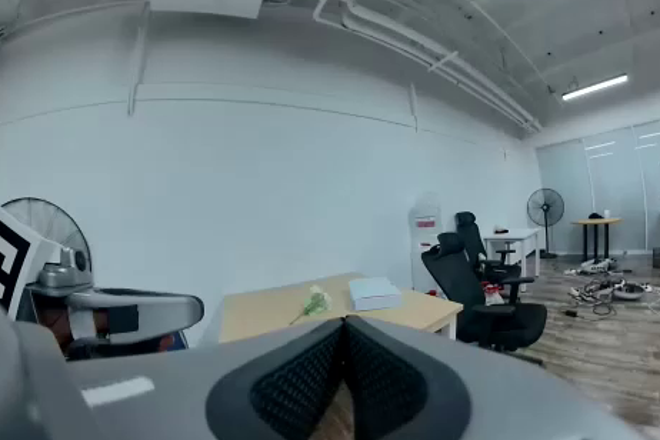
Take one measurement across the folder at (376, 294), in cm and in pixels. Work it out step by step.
Physical span ≈ 25.3 cm
Endpoints: (349, 294), (400, 294)
Apparent span = 400 - 349 = 51 px
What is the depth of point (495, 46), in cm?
254.7
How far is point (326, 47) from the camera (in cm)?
184.4
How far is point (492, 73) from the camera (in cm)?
283.6
